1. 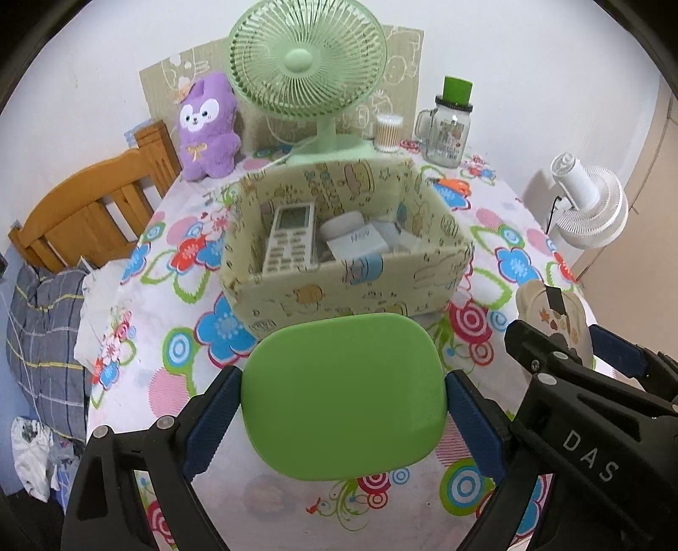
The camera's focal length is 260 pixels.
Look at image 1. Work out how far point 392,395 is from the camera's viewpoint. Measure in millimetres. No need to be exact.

It's about 105 millimeters away.

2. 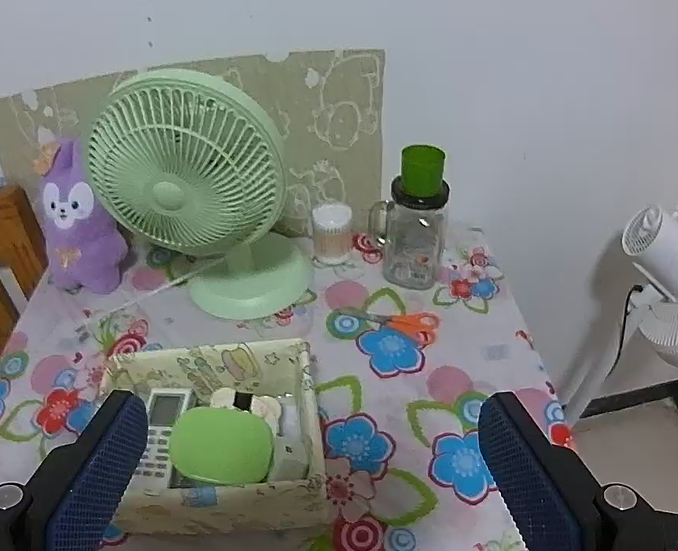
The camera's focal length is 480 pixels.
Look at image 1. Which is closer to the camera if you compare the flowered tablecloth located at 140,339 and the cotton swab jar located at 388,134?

It's the flowered tablecloth.

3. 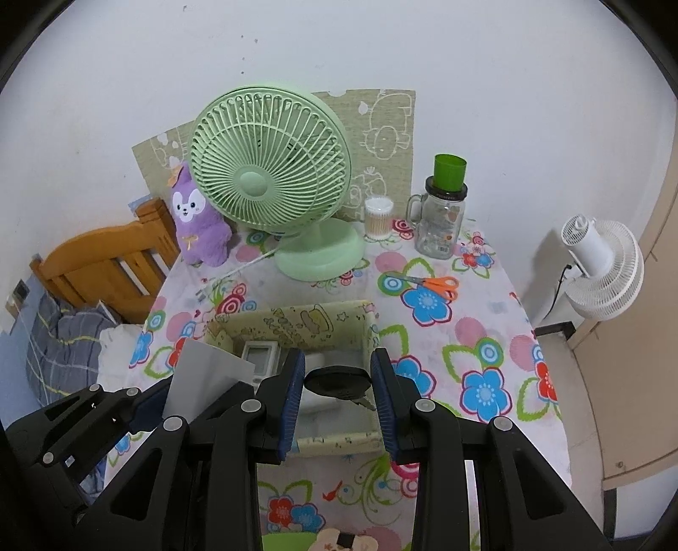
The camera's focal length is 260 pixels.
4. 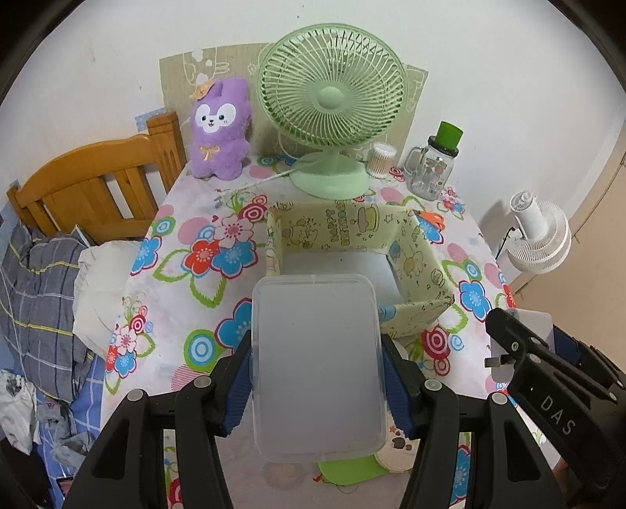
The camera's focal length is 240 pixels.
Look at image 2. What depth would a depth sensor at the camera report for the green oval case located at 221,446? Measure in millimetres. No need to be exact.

That's 396 millimeters.

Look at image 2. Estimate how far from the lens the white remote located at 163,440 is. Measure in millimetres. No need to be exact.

It's about 401 millimeters away.

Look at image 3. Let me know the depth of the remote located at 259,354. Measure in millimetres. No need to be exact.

It's roughly 302 millimeters from the lens.

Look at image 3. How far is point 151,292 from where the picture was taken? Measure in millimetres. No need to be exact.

693 millimeters.

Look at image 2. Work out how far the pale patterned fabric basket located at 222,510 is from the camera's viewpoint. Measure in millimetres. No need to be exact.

About 337 millimeters from the camera.

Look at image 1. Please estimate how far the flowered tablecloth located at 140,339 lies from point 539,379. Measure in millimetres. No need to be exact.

Around 360 millimeters, point to point.

